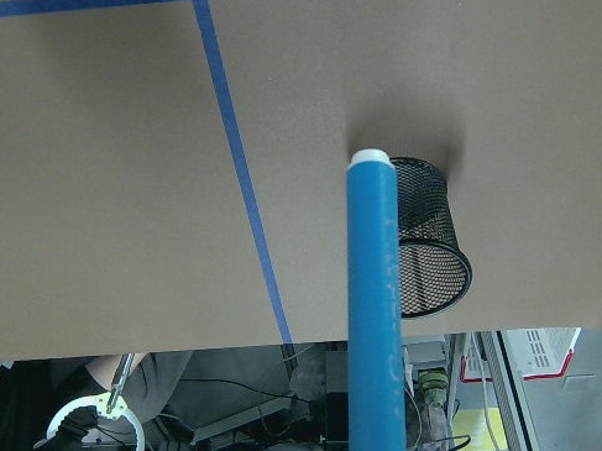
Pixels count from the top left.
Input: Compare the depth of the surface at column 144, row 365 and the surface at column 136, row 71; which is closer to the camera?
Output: the surface at column 136, row 71
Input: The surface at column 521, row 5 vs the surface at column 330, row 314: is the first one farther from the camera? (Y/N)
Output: N
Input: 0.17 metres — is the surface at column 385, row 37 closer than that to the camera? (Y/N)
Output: N
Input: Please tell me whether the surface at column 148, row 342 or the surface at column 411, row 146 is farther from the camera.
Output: the surface at column 148, row 342
